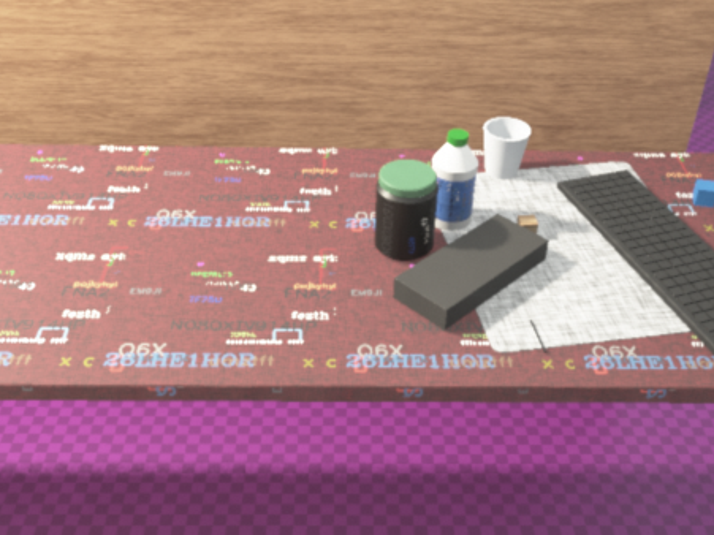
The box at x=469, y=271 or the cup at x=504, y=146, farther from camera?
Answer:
the cup
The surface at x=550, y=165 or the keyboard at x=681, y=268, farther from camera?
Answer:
the surface at x=550, y=165
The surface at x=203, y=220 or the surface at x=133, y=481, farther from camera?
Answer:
the surface at x=133, y=481
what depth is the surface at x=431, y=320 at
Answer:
4.0 feet
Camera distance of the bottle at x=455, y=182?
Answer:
4.4 feet
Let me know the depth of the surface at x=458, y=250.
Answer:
4.2 feet
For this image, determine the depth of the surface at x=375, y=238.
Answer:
4.4 feet
